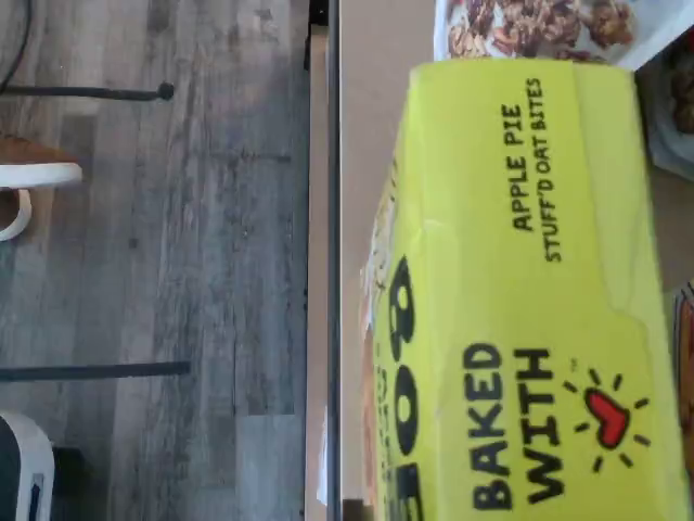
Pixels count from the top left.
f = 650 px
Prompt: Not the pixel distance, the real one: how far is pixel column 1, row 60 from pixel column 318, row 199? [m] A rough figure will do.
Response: ~0.60 meters

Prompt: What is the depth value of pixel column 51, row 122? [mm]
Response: Roughly 1079 millimeters.

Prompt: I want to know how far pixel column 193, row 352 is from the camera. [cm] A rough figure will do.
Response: Roughly 98 centimeters from the viewpoint.

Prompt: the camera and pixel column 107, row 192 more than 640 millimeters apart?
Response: Yes.

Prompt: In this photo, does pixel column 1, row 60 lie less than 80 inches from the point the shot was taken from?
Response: Yes.

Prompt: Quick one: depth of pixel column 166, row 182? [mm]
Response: 1064 millimeters or so.

